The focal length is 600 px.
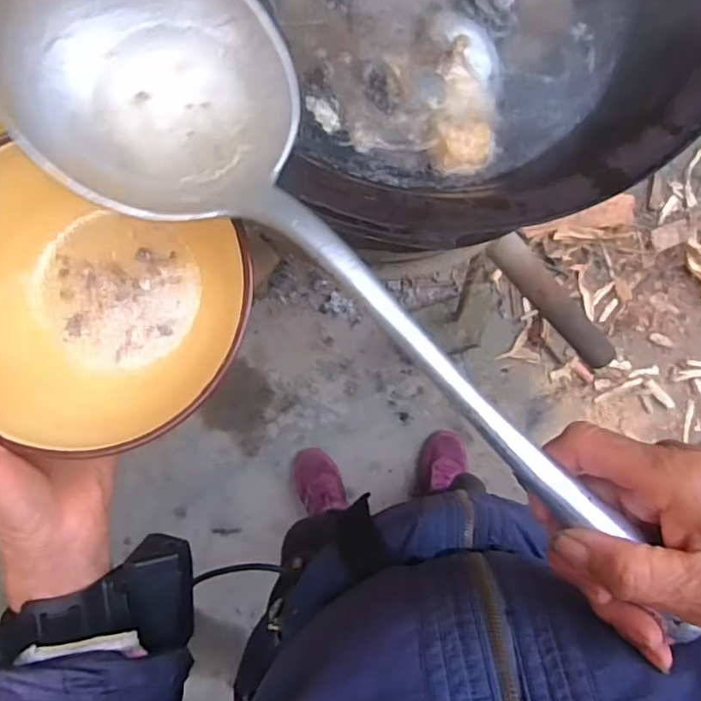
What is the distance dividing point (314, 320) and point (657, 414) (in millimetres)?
753

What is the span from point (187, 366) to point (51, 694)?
185 mm

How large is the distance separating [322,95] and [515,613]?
0.368 meters

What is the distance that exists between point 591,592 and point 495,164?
322mm

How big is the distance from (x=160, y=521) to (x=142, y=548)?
906mm

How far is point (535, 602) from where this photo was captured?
255mm

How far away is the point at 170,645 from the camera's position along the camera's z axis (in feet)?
1.116

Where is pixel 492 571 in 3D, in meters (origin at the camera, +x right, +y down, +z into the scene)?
(0.069, 0.109, 0.286)

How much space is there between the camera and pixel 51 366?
1.203 ft

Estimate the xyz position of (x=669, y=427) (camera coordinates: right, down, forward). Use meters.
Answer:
(0.679, 0.165, 1.247)

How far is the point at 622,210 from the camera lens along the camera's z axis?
127.1 centimetres

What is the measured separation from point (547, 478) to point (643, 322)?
48.45 inches

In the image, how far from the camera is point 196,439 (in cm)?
127.0

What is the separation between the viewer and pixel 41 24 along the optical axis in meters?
0.259

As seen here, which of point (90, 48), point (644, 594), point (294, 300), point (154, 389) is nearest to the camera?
point (644, 594)

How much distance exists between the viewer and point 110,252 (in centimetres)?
38.0

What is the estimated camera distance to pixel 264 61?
0.285 meters

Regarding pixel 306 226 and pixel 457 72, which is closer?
pixel 306 226

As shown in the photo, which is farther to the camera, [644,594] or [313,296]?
[313,296]

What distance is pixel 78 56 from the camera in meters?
0.274

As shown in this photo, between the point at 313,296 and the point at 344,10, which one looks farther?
the point at 313,296

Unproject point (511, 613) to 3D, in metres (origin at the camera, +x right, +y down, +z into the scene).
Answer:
(0.069, 0.114, 0.251)

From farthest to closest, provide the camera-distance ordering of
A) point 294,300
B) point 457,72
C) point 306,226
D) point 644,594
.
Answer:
point 294,300 > point 457,72 > point 306,226 > point 644,594
